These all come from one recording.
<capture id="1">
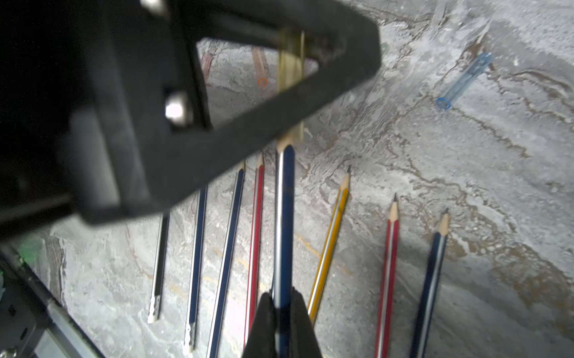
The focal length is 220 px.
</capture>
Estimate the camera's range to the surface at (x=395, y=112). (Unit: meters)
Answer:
The range from the camera to the surface at (x=395, y=112) is 0.184m.
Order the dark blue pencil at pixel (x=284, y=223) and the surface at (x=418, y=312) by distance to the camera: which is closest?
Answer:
Weighing the dark blue pencil at pixel (x=284, y=223) against the surface at (x=418, y=312) for camera distance, the nearer is the dark blue pencil at pixel (x=284, y=223).
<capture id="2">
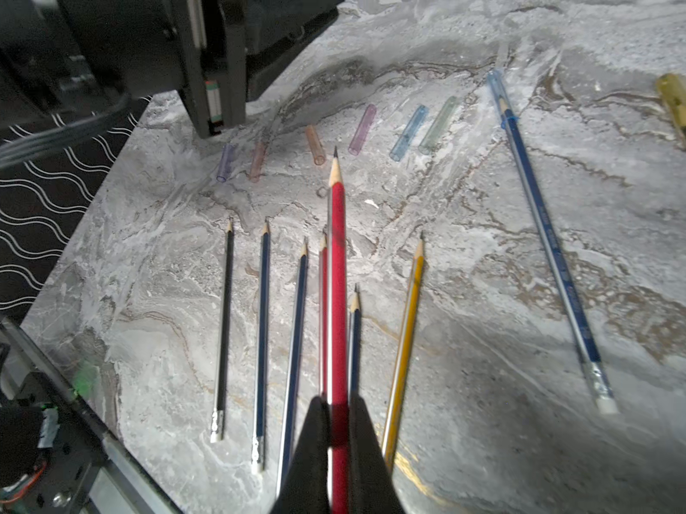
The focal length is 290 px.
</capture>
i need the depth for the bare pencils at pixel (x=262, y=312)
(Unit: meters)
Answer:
The bare pencils at pixel (x=262, y=312) sit 0.238m from the camera.
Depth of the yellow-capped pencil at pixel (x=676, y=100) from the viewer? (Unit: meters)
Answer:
Relative to the camera, the yellow-capped pencil at pixel (x=676, y=100) sits at a depth of 0.157m.
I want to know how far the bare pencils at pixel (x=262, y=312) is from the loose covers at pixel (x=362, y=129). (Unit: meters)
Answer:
The bare pencils at pixel (x=262, y=312) and the loose covers at pixel (x=362, y=129) are 0.174m apart.
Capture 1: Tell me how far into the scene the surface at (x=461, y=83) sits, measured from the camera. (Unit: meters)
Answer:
From where the picture was taken, the surface at (x=461, y=83) is about 0.173m away.
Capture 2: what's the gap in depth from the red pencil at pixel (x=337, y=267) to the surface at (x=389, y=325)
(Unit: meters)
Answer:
Compared with the red pencil at pixel (x=337, y=267), the surface at (x=389, y=325) is farther from the lens by 0.081m.
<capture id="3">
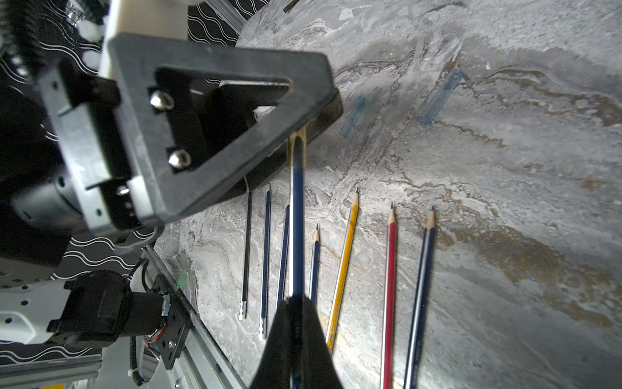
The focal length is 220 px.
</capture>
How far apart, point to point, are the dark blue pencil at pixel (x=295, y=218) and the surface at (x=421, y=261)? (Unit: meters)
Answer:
In the real scene, the dark blue pencil at pixel (x=295, y=218) and the surface at (x=421, y=261) are separated by 0.123m, point to point.
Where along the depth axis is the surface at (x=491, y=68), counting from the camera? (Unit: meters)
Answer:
The surface at (x=491, y=68) is at a depth of 0.178m.
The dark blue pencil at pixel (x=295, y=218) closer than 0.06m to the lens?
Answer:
No
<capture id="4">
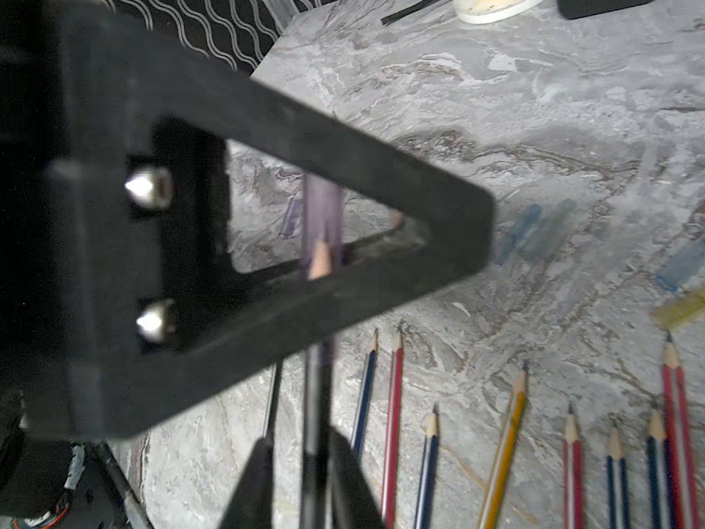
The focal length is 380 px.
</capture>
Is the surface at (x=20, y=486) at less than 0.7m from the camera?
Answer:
Yes
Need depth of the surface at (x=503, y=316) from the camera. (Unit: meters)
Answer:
The z-distance from the camera to the surface at (x=503, y=316) is 0.263m.
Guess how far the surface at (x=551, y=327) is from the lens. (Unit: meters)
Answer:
The range from the camera to the surface at (x=551, y=327) is 0.247m.
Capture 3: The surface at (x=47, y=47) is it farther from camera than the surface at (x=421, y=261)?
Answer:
Yes
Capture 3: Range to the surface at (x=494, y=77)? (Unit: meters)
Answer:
Looking through the camera, the surface at (x=494, y=77) is about 0.174m away.
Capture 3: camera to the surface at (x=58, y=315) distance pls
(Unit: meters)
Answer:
Looking through the camera, the surface at (x=58, y=315) is about 0.280m away.
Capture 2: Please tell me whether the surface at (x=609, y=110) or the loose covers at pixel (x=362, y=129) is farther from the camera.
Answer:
Out of the surface at (x=609, y=110) and the loose covers at pixel (x=362, y=129), the one further from the camera is the loose covers at pixel (x=362, y=129).
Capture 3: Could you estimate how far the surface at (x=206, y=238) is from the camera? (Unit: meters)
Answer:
The picture puts the surface at (x=206, y=238) at a depth of 0.414m.
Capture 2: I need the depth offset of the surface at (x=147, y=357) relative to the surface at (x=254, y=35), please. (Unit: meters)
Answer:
The range offset of the surface at (x=147, y=357) beyond the surface at (x=254, y=35) is 0.157m.
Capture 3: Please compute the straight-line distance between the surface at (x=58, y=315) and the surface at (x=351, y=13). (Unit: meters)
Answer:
The vector from the surface at (x=58, y=315) to the surface at (x=351, y=13) has a length of 0.566m.
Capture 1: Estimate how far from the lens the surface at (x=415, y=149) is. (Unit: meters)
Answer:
In camera coordinates, the surface at (x=415, y=149) has a depth of 0.171m.
